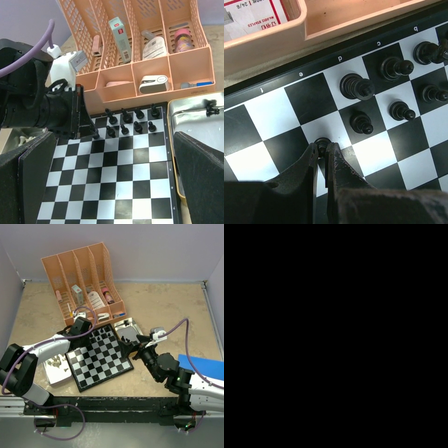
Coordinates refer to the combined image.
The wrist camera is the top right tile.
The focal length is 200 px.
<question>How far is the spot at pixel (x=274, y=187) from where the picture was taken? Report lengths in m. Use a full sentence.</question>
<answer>Seen from the camera, the spot at pixel (x=274, y=187) lies at a depth of 0.067 meters.</answer>
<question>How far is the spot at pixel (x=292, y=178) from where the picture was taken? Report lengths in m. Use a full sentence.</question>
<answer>Seen from the camera, the spot at pixel (x=292, y=178) lies at a depth of 0.081 meters.</answer>
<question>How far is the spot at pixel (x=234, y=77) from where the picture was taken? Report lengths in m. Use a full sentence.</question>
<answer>Seen from the camera, the spot at pixel (x=234, y=77) lies at a depth of 0.154 meters.</answer>
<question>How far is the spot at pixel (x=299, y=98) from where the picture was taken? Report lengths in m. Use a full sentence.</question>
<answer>Seen from the camera, the spot at pixel (x=299, y=98) lies at a depth of 0.152 meters.</answer>
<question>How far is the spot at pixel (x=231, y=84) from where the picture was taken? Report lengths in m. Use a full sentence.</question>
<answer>Seen from the camera, the spot at pixel (x=231, y=84) lies at a depth of 0.157 meters.</answer>
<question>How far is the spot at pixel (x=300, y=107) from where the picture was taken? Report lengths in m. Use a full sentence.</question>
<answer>Seen from the camera, the spot at pixel (x=300, y=107) lies at a depth of 0.153 meters.</answer>
